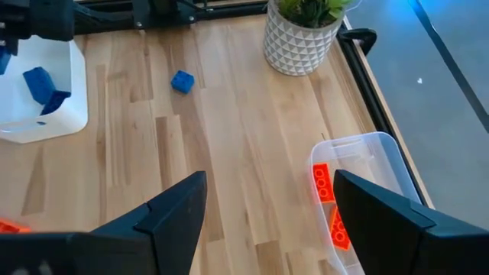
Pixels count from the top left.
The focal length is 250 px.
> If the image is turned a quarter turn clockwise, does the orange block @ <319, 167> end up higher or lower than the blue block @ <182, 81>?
Lower
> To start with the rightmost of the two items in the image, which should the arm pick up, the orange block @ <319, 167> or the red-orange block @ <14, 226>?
The orange block
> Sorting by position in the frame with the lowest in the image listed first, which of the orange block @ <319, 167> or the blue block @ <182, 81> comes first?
The orange block
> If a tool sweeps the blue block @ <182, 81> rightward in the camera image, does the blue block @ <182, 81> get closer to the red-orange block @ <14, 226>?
No
